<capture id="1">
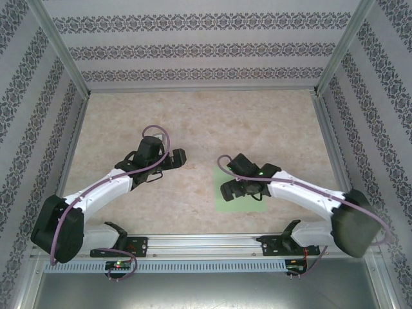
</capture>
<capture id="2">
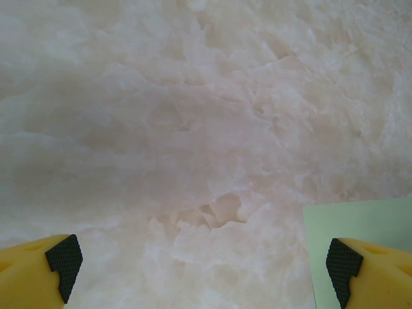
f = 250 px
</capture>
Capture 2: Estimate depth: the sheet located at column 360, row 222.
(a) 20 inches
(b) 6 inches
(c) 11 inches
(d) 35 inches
(c)
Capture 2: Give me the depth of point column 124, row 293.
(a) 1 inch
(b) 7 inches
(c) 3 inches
(b)
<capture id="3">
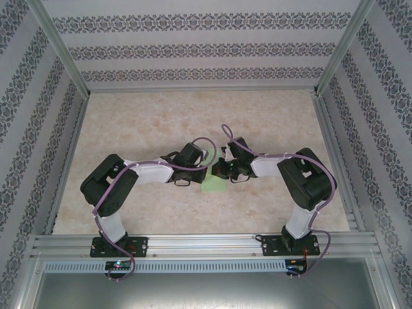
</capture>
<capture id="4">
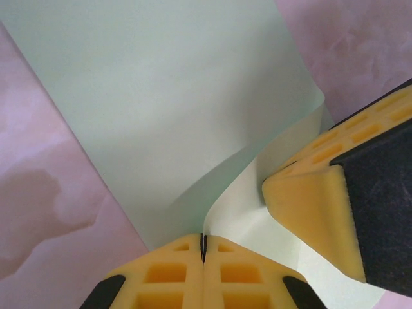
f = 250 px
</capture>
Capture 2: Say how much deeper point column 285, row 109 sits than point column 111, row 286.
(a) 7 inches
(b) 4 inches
(b)
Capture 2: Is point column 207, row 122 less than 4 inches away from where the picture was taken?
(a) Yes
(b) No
(b)
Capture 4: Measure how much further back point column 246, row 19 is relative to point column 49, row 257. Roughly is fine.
1 inch
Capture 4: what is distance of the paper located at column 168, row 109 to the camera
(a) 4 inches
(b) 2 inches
(a)
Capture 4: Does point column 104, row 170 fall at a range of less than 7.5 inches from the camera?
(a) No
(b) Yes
(b)
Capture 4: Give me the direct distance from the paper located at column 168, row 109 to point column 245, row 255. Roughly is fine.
2 inches
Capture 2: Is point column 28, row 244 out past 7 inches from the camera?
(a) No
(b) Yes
(a)
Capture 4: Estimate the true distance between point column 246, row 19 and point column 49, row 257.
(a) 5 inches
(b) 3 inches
(a)
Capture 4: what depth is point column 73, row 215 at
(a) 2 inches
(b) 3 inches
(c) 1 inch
(b)
